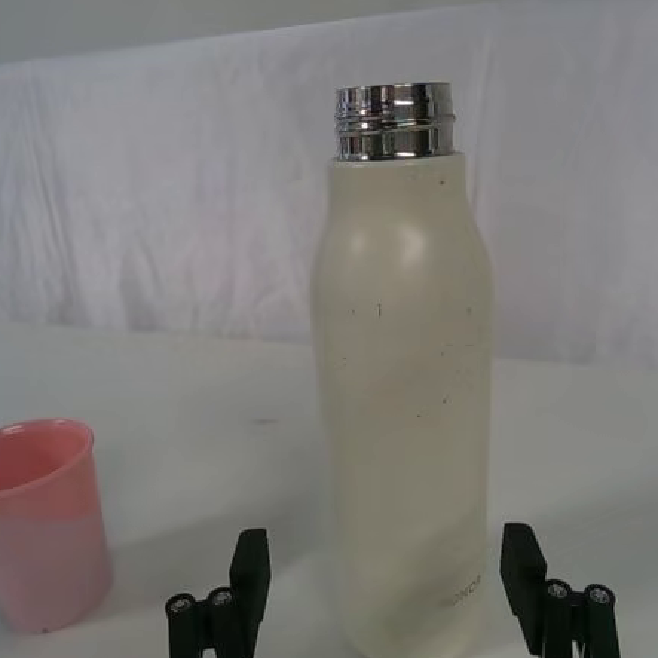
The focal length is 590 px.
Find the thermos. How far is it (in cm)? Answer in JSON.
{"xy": [403, 392], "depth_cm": 19.1}
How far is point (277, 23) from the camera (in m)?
0.626
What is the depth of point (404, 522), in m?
0.210
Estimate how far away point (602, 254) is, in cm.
55.0
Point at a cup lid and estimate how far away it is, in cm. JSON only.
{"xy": [23, 522], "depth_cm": 24.7}
